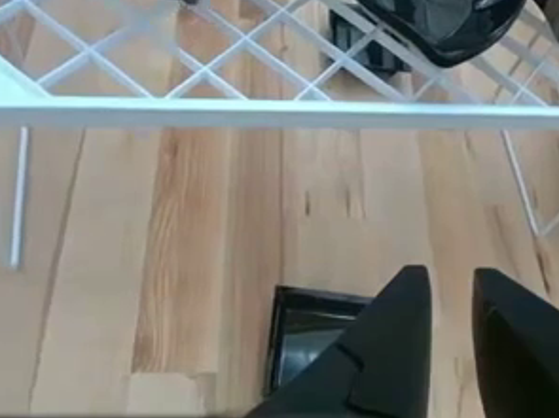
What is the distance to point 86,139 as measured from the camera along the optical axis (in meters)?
0.40

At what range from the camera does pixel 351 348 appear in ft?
0.24

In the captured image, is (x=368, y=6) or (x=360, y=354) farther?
(x=368, y=6)

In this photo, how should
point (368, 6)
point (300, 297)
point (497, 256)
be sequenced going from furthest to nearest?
point (497, 256)
point (300, 297)
point (368, 6)

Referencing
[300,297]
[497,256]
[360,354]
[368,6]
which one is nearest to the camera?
[360,354]

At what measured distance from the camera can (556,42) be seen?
0.974ft

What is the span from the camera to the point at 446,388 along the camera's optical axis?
0.36 metres

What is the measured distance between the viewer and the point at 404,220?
404 millimetres

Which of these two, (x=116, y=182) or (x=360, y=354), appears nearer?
(x=360, y=354)

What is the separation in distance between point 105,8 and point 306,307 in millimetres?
254

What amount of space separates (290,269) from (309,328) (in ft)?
0.13

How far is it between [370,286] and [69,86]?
0.23 metres

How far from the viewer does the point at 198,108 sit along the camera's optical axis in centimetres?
24.1

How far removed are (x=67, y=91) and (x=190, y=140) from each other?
81mm

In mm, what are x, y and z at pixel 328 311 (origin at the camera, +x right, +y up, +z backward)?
(30, -59, -360)

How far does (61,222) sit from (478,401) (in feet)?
0.86

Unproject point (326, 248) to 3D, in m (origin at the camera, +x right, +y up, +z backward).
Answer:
(0.031, -0.025, -0.387)

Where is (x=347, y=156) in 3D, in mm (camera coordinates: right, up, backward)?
(48, 36, -421)

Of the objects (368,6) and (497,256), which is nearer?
(368,6)

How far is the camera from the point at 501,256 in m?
0.40

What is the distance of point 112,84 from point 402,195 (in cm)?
20.3

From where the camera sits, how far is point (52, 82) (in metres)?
0.26

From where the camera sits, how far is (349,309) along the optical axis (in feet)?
1.19
